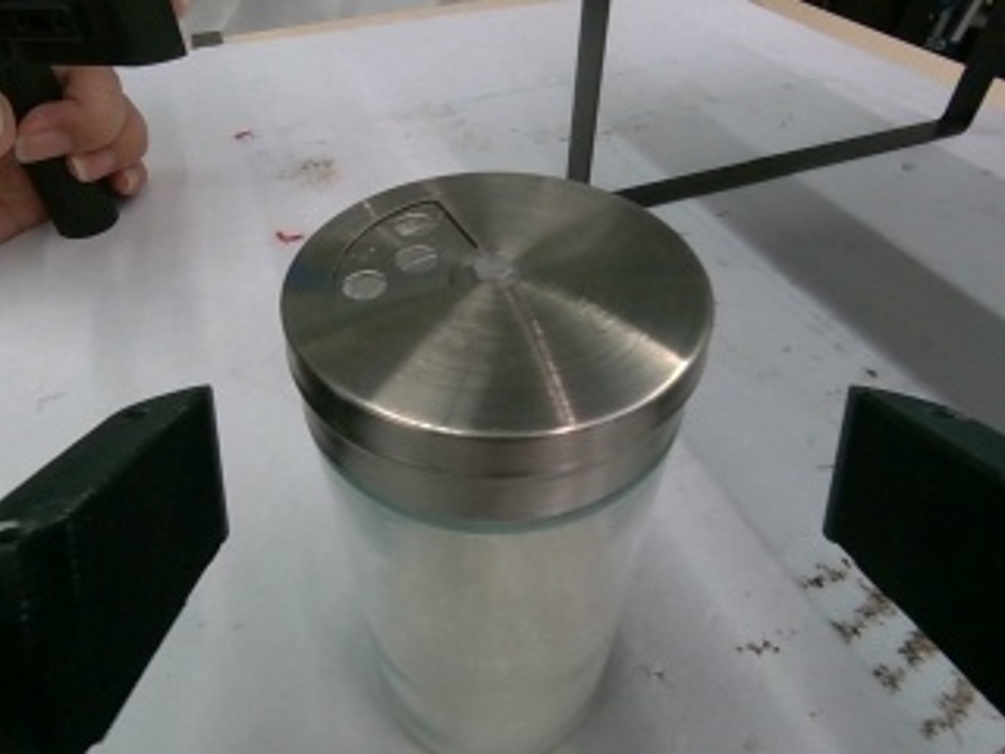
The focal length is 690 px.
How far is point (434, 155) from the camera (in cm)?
31.3
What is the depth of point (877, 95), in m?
0.355
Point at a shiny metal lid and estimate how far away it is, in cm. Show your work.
Position in the image: (500, 306)
Endpoints: (290, 347), (705, 347)
Apparent size = 705 - 290 = 415 px
Actual size ~ 4.2 cm
Depth = focal length * actual size / apparent size = 690 * 4.2 / 415 = 7.0 cm
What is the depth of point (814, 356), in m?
0.214
